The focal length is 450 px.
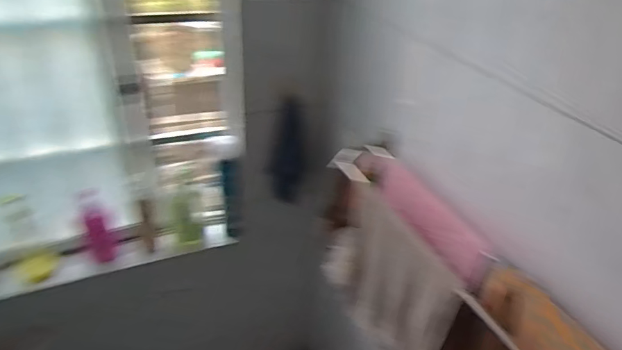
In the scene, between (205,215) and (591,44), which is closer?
(591,44)

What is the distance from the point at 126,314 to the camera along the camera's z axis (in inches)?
61.12

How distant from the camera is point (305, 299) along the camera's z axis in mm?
1752

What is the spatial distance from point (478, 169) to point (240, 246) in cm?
81.6

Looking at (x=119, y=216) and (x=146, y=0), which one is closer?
(x=146, y=0)

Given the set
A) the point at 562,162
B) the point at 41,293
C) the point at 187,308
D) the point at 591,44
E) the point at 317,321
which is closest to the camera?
the point at 591,44

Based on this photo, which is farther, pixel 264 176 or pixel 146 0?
pixel 264 176

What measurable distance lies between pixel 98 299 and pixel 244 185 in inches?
23.33

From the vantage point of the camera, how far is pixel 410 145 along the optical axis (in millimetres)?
1342

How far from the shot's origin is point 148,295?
154.3 centimetres

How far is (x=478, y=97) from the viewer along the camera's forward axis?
4.156 feet

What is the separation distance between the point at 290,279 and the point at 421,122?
781 mm

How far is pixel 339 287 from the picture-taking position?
4.045 feet

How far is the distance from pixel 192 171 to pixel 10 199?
52.6 cm

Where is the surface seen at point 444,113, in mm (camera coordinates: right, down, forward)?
(383, -176, 1285)

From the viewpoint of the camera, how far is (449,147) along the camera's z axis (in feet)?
4.373

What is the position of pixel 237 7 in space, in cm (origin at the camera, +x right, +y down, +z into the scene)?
(-18.3, -42.0, 116.7)

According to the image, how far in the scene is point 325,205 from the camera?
1.469 meters

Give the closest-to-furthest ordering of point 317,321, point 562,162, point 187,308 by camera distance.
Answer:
point 562,162
point 187,308
point 317,321

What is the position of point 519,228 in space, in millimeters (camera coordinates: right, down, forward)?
(597, 154, 1266)

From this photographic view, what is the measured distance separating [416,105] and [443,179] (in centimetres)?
25.3

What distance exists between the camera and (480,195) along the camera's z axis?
1.349 m

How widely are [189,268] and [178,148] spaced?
0.406 meters
